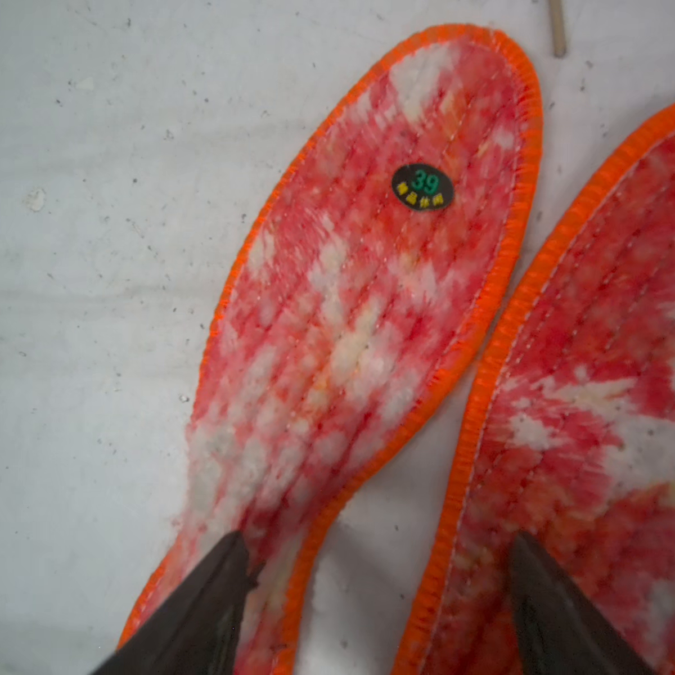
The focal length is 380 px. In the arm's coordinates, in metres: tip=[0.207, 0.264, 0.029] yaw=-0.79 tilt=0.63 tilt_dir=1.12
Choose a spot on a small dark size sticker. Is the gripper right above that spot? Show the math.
Small dark size sticker: at (422, 184)
Spot straight below the gripper: (392, 532)
Error right in the image ≈ 0.011 m
Error up in the image ≈ 0.092 m
Image right, in the arm's axes = (cos(yaw), sin(yaw)) = (cos(-0.79), sin(-0.79)) = (0.704, -0.710)
Image up, in the arm's axes = (-sin(yaw), cos(yaw)) = (0.710, 0.704)
Move = error right × image right + error up × image up = 0.011 × (0.704, -0.710) + 0.092 × (0.710, 0.704) = (0.073, 0.057) m
Goal = tip + move = (0.207, 0.264) + (0.073, 0.057) = (0.280, 0.321) m
Distance to move = √(0.073² + 0.057²) = 0.093 m
Lined up (within 0.02 m)? 0.093 ≥ 0.02, so no
